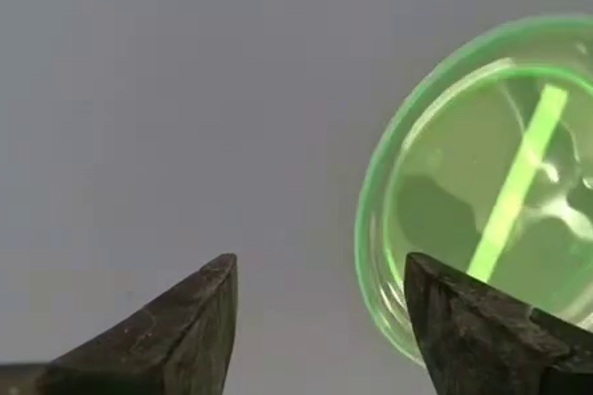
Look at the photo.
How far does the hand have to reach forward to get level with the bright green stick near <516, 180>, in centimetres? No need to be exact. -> 8
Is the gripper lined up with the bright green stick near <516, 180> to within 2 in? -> No.
